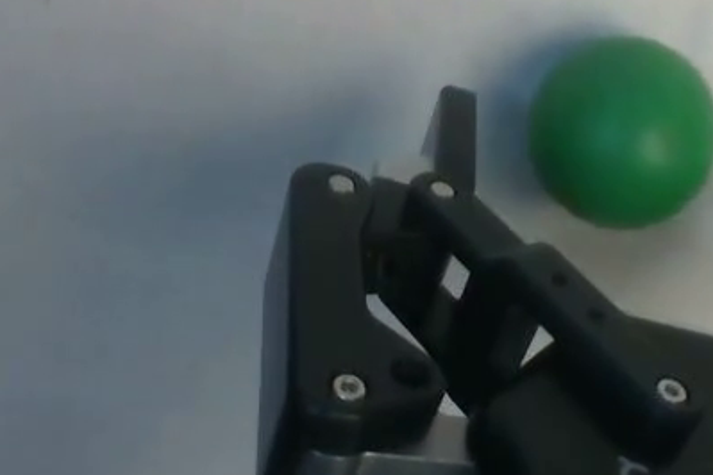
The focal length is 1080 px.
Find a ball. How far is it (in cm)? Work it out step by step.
Position in the image: (626, 129)
Edge pixels: (623, 36), (623, 227)
Apparent size = 227 - 36 = 191 px
Actual size ~ 4.3 cm
Depth = focal length * actual size / apparent size = 1080 * 4.3 / 191 = 24.3 cm
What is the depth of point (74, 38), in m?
0.262
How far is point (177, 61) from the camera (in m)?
0.266
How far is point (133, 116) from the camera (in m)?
0.275
